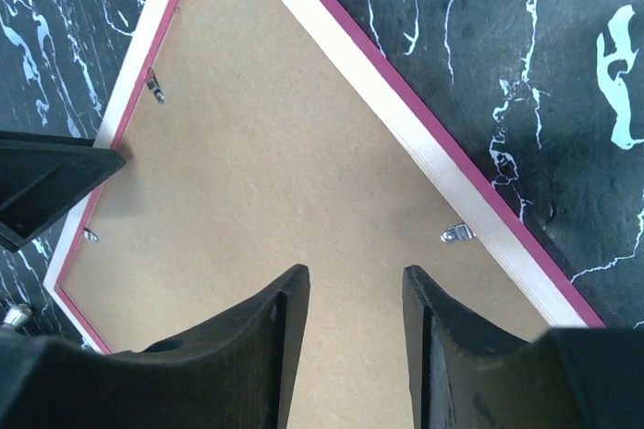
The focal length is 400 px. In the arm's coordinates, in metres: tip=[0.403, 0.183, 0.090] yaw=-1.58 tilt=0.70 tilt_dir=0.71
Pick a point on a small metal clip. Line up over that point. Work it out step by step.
Small metal clip: at (458, 233)
Going straight down, the gripper lands at: (417, 222)
Gap right in the picture ≈ 0.021 m
Gap up in the picture ≈ -0.003 m
Picture right, in the arm's axes = (cos(yaw), sin(yaw)) = (cos(-1.58), sin(-1.58)) = (-0.009, -1.000)
Picture up, in the arm's axes = (-sin(yaw), cos(yaw)) = (1.000, -0.009)
Move = gap right · picture right + gap up · picture up = 0.021 · (-0.009, -1.000) + (-0.003) · (1.000, -0.009) = (-0.003, -0.021) m
New position = tip + move = (0.403, 0.183) + (-0.003, -0.021) = (0.400, 0.162) m
Distance to move = √((-0.003)² + (-0.021)²) = 0.021 m
Lined up to begin with (within 0.02 m)? 0.021 ≥ 0.02, so no
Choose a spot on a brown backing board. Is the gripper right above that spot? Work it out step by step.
Brown backing board: at (271, 180)
Going straight down, the gripper lands at: (417, 222)
Gap right in the picture ≈ -0.092 m
Gap up in the picture ≈ 0.010 m
Picture right, in the arm's axes = (cos(yaw), sin(yaw)) = (cos(-1.58), sin(-1.58)) = (-0.009, -1.000)
Picture up, in the arm's axes = (-sin(yaw), cos(yaw)) = (1.000, -0.009)
Move = gap right · picture right + gap up · picture up = -0.092 · (-0.009, -1.000) + 0.010 · (1.000, -0.009) = (0.011, 0.092) m
New position = tip + move = (0.403, 0.183) + (0.011, 0.092) = (0.414, 0.275) m
Distance to move = √(0.011² + 0.092²) = 0.093 m
Lined up (within 0.02 m)? 0.093 ≥ 0.02, so no
